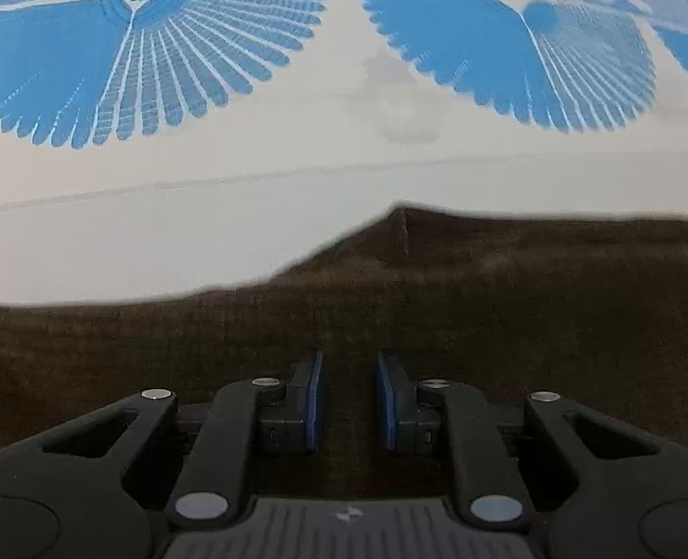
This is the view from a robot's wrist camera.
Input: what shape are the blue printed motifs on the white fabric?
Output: They're fan-shaped, with scalloped outer edges.
Input: Tell me if the spot at 262,188 is nearer to the camera than 20 centimeters. Return JSON.
Output: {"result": false}
Input: I want to know how far the spot at 215,345 is from the camera. Use cm. Return JSON.
Output: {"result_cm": 16.4}
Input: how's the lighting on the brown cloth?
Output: dim, with little detail visible
Input: What's the z-distance of the bed sheet at 366,111 from the camera? Use cm. Return JSON.
Output: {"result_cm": 28.4}
Input: Is the separation between the spot at 575,100 and the camera under 50 centimeters? Return JSON.
Output: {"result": true}
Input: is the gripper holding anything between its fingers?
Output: No, the fingers are open with nothing gripped between them.
